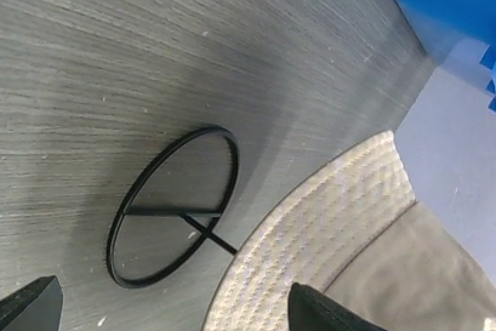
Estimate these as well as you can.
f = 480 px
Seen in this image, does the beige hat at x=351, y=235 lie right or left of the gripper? right
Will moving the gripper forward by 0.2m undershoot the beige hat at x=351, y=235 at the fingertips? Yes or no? no
